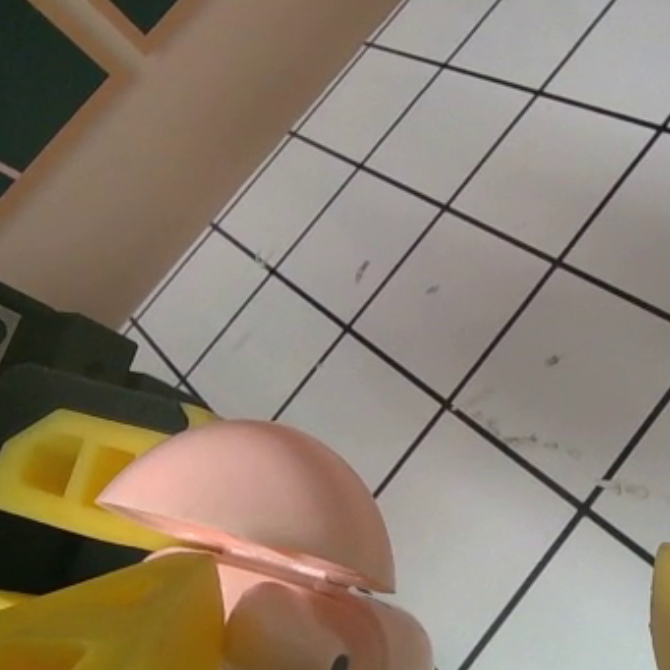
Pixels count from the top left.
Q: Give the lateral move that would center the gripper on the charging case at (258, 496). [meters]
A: 0.022 m to the left to line up with the charging case at (258, 496).
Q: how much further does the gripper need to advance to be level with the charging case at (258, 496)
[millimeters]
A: 9 mm forward.
